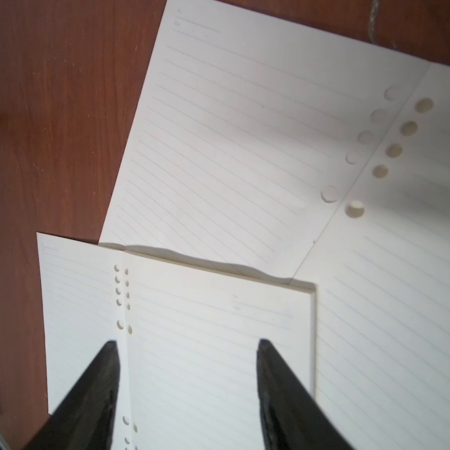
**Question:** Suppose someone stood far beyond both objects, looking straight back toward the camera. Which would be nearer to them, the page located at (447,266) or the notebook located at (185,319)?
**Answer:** the notebook

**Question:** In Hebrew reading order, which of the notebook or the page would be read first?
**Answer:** the page

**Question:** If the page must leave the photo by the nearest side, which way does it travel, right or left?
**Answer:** right

